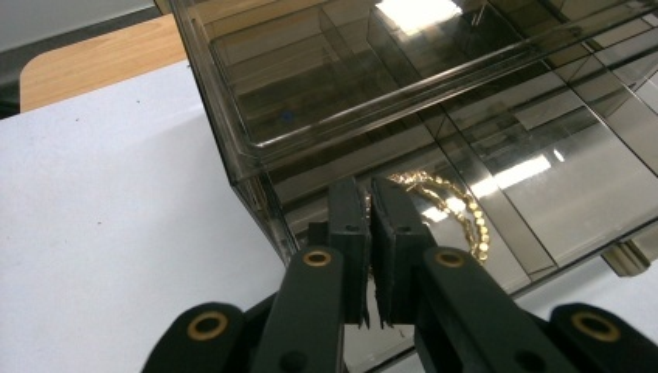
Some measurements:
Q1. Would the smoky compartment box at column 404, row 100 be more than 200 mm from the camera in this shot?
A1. No.

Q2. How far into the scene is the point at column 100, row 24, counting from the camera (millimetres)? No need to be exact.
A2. About 1185 mm.

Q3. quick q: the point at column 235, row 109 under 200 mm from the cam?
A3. Yes.

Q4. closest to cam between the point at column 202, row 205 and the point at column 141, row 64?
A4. The point at column 202, row 205.

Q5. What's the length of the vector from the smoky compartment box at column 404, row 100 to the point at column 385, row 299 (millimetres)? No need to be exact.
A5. About 66 mm.

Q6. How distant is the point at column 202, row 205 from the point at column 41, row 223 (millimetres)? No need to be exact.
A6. About 104 mm.

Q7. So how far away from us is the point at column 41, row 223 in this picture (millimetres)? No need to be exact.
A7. About 212 mm.

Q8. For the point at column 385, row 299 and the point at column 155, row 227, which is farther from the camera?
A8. The point at column 155, row 227.

